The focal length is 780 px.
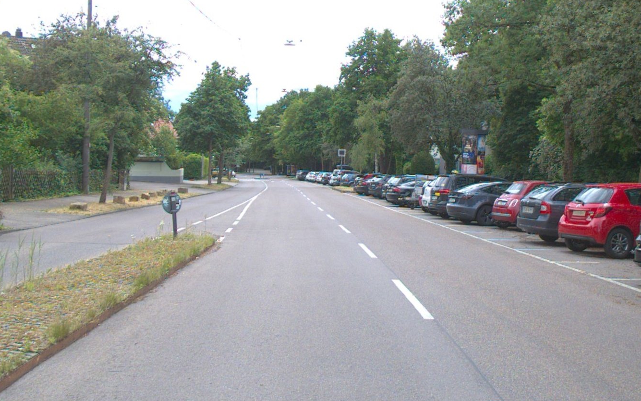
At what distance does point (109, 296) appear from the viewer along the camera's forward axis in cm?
885

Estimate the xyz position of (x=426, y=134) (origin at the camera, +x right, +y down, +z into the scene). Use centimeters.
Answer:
(653, -390, 4756)

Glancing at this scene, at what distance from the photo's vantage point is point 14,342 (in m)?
6.48

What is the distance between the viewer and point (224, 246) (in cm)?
1607

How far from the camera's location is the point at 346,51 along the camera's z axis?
7678cm

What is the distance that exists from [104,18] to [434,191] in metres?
24.2

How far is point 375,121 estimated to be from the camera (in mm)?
65084

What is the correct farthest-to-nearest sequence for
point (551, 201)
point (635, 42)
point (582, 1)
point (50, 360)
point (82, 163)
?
point (82, 163) → point (582, 1) → point (635, 42) → point (551, 201) → point (50, 360)

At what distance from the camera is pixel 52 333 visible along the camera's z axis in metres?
6.87

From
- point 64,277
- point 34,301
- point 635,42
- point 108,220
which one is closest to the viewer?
point 34,301

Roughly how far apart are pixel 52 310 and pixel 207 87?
55869mm

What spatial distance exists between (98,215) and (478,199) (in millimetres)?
12439

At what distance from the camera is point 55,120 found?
36.9 metres

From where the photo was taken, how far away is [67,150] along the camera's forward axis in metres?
37.4

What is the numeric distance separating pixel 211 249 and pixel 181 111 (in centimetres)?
5779

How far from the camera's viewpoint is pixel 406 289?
10280 mm

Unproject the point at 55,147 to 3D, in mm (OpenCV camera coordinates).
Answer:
(-12246, -2346, 36268)

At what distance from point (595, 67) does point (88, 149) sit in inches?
991

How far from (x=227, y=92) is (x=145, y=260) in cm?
5204

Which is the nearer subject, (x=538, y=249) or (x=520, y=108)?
(x=538, y=249)

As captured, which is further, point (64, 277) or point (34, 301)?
point (64, 277)

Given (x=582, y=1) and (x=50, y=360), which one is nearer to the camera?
(x=50, y=360)

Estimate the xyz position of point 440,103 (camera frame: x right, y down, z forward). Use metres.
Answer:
(8.18, -6.30, 52.67)
